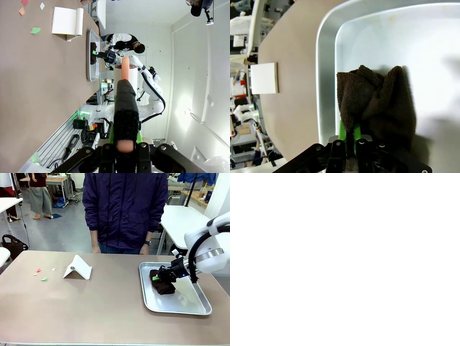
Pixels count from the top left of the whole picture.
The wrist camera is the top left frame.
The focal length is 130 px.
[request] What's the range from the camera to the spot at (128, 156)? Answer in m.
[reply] In camera coordinates, the spot at (128, 156) has a depth of 0.091 m.
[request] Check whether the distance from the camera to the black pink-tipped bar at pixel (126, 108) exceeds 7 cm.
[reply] Yep
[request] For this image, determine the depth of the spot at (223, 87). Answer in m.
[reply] The camera is separated from the spot at (223, 87) by 1.610 m.
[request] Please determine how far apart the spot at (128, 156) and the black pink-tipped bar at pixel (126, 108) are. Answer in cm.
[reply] In the real scene, the spot at (128, 156) and the black pink-tipped bar at pixel (126, 108) are separated by 3.8 cm, point to point.
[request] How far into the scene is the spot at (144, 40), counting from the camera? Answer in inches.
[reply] The spot at (144, 40) sits 164.1 in from the camera.
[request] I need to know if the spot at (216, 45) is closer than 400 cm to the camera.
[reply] Yep
